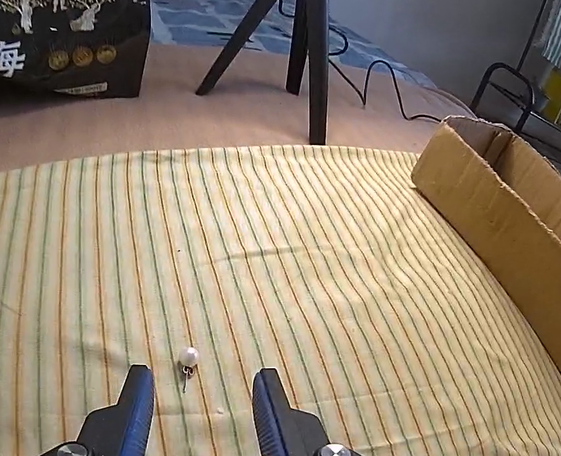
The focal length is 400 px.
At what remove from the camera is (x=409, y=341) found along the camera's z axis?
19.7cm

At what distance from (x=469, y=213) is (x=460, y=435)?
0.540ft

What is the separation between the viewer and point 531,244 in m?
0.23

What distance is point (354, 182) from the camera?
29.8 centimetres

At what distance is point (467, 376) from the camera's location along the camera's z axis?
0.19m

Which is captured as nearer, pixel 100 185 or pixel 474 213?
pixel 100 185

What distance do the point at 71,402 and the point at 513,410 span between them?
0.23 meters

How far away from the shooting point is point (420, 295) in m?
0.23

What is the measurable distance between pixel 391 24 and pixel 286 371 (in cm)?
195.1

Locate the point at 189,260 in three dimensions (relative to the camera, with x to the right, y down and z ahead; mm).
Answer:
(-45, 16, 194)

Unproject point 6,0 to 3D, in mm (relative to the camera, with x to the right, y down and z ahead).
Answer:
(-192, -185, 214)

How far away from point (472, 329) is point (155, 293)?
0.609ft

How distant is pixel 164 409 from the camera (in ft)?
0.44

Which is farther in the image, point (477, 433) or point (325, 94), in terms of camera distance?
point (325, 94)

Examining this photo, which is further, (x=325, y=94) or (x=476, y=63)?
(x=476, y=63)

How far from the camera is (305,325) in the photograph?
185mm

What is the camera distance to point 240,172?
26.4 cm

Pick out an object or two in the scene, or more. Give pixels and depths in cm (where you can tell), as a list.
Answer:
- ring-light tripod (304, 0)
- black printed bag (17, 33): 22.9 cm
